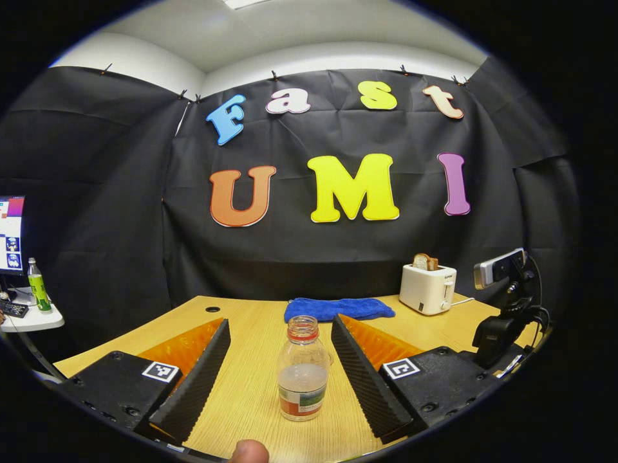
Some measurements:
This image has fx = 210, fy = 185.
Question: Give me the range from the camera to pixel (244, 277). [inches]
Answer: Approx. 29.3 inches

Question: depth of pixel (399, 265)
[inches]
Answer: Approx. 28.8 inches

Question: Of pixel (204, 307) and the table at (252, 334), which one is farther from the camera?
Answer: Pixel (204, 307)

Question: the depth at pixel (161, 268) in inches?
Answer: Approx. 28.6 inches

Question: Does pixel (245, 372) fall at a range of less than 30 inches from the camera? (Y/N)
Answer: Y

Question: whats closer to the camera pixel (255, 172) or pixel (134, 363)
Answer: Pixel (134, 363)

Question: How far does the table at (252, 334) sit from pixel (161, 268) in inches?
Answer: Approx. 22.3 inches

